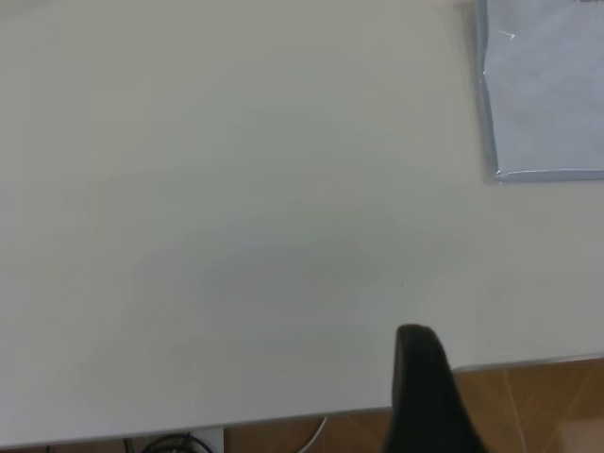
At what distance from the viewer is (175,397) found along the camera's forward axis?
0.456m

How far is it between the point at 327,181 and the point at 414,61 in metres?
0.166

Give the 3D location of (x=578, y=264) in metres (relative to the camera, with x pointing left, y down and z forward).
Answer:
(-0.233, 0.027, 0.503)

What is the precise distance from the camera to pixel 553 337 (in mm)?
477

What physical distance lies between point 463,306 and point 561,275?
90mm

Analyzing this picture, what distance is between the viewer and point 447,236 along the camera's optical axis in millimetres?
514

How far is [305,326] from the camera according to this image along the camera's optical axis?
48.0 cm

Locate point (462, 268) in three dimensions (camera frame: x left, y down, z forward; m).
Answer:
(-0.134, 0.030, 0.501)

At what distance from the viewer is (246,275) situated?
49.9cm

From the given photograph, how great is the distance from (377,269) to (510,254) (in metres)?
0.117

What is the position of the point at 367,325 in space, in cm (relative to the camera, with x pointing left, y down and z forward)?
(-4.9, 7.6, 48.1)

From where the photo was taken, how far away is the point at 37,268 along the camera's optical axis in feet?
1.644

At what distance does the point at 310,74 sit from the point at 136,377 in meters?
0.334

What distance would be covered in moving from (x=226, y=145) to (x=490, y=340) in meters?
0.295

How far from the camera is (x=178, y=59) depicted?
1.946ft

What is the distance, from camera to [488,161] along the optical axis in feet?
1.787

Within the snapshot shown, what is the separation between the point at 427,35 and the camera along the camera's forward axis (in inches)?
23.87

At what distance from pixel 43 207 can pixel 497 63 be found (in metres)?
0.456
